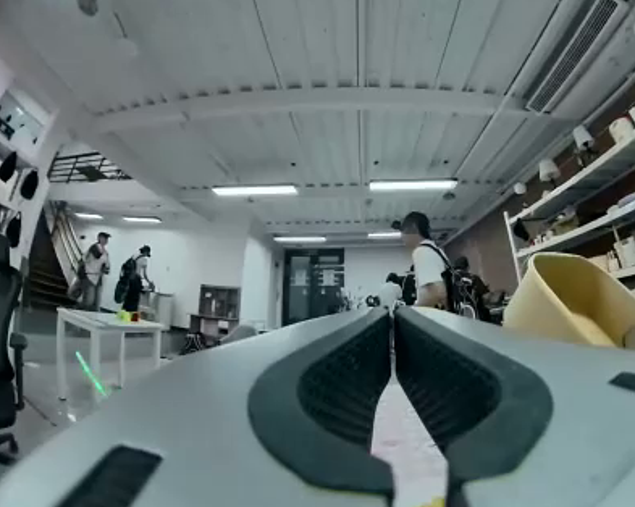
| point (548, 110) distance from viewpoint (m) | 1.40 |
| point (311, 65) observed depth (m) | 1.76 |
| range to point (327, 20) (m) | 1.31 |
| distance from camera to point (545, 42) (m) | 0.93 |
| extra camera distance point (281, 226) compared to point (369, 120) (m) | 3.47 |
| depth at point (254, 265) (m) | 5.74 |
